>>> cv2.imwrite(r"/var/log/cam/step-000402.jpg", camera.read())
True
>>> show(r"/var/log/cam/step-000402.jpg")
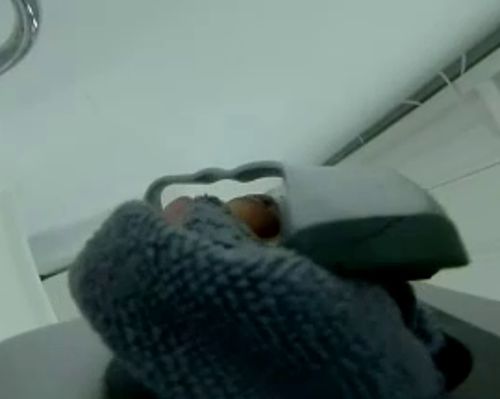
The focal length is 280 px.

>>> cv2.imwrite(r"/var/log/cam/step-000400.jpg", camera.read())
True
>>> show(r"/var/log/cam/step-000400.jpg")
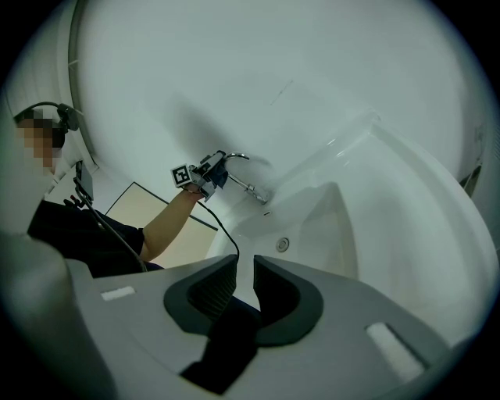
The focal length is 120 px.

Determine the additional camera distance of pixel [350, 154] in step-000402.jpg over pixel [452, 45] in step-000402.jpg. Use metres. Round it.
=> 1.7 meters
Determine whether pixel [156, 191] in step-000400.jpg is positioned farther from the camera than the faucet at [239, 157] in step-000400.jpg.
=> Yes
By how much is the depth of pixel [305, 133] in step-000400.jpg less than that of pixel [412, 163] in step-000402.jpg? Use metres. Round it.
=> 1.8 meters
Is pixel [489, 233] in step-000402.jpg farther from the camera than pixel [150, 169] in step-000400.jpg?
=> Yes
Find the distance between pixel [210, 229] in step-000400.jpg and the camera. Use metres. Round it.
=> 1.1 meters
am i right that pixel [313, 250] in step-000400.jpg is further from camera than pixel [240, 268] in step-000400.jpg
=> No
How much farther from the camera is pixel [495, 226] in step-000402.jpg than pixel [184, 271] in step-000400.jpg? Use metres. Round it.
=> 1.6 meters
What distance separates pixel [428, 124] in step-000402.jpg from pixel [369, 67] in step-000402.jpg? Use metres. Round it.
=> 1.4 meters
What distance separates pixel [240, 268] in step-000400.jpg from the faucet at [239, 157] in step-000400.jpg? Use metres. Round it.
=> 0.5 meters
